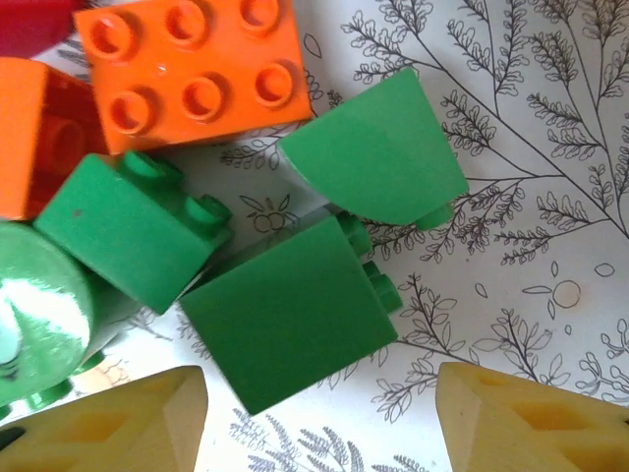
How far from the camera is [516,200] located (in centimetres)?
11.4

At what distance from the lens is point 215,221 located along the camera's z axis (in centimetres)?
8.5

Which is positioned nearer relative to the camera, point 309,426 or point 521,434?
point 521,434

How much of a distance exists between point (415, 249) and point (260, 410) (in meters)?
0.062

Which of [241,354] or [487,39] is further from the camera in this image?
[487,39]

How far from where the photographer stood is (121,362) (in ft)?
0.375

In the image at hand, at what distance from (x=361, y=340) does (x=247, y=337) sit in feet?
0.081

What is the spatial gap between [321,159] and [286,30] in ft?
0.106

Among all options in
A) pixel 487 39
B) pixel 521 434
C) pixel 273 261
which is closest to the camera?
pixel 521 434

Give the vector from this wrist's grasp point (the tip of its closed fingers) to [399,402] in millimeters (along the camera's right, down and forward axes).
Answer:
(25, 17, 28)

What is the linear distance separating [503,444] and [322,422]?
6.9 centimetres

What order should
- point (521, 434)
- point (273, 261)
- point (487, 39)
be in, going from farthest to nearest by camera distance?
point (487, 39) → point (273, 261) → point (521, 434)

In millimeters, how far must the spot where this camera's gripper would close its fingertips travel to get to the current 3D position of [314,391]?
29

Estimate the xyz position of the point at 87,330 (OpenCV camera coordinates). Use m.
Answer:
(-0.049, 0.020, 0.081)

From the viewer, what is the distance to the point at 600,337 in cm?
12.2

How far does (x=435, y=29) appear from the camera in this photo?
106 mm

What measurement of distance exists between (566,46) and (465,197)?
2.01 inches

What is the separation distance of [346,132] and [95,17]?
60 millimetres

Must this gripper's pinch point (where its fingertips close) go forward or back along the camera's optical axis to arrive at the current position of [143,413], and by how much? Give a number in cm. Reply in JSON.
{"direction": "back", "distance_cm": 2.6}

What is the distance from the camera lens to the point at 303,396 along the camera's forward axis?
119mm

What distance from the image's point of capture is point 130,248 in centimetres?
7.9

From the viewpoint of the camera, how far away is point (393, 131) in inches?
3.08

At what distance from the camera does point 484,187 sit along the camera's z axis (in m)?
0.113

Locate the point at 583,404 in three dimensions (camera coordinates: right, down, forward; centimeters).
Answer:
(4.7, 3.0, 6.8)

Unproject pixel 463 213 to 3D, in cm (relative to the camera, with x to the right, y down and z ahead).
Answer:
(4.3, -0.6, 11.4)

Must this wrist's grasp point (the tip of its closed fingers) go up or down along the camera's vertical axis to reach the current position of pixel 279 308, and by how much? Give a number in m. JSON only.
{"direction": "up", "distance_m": 0.020}
